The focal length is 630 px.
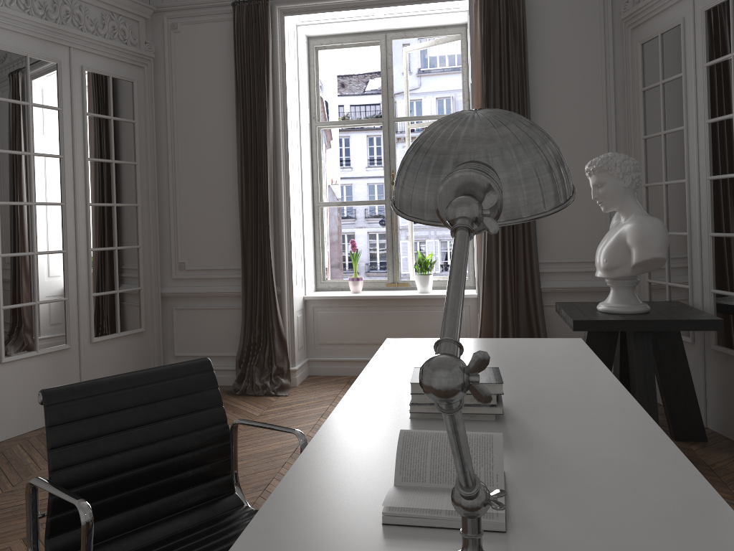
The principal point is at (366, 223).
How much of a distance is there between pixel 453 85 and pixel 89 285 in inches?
215

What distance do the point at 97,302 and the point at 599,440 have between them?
4.05m

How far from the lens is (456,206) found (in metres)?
0.59

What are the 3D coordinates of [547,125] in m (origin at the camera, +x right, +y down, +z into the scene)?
(1.37, -0.74, 4.81)

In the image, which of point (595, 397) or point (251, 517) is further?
point (595, 397)

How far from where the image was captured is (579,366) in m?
2.36

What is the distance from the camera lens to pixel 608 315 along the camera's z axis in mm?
3528

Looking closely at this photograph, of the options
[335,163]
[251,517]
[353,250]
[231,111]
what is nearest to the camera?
[251,517]

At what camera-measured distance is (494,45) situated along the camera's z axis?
4.74m

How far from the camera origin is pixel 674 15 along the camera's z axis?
4038mm

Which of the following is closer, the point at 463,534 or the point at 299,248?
the point at 463,534

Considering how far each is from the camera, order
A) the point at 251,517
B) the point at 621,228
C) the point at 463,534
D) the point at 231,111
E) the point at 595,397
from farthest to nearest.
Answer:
1. the point at 231,111
2. the point at 621,228
3. the point at 595,397
4. the point at 251,517
5. the point at 463,534

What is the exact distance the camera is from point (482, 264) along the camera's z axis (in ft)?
15.7

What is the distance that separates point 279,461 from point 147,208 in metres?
2.56

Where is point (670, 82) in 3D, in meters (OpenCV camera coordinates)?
(1.97, -0.92, 4.11)

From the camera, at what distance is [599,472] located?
54.3 inches

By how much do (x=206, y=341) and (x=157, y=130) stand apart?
182cm

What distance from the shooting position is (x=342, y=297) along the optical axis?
212 inches

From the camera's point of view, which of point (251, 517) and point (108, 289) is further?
point (108, 289)

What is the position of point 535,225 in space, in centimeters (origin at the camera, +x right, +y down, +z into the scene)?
(128, 1, 479)

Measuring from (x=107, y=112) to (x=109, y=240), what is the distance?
98 cm

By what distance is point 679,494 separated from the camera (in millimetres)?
1257

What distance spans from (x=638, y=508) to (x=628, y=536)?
12 cm
